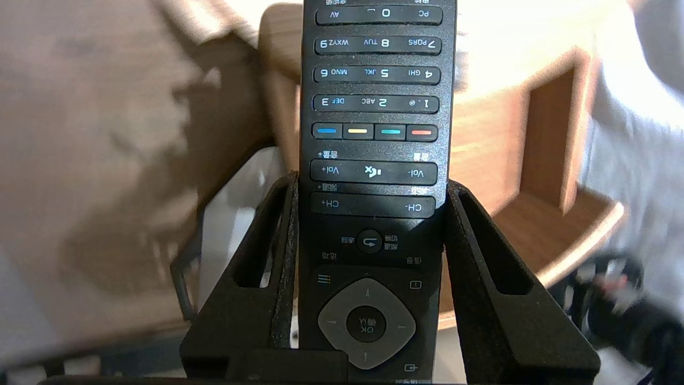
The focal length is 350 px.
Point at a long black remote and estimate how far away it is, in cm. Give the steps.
Location: (345, 274)
Opposite edges: (299, 186), (445, 192)
Size in the image = √((445 − 299)² + (192 − 186)²) = 146 px
Actual size ≈ 4.1 cm
Depth = focal length × actual size / size in the image = 350 × 4.1 / 146 = 9.8 cm
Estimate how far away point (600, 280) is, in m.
0.47
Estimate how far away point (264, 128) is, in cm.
82.6
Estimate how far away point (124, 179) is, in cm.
79.5
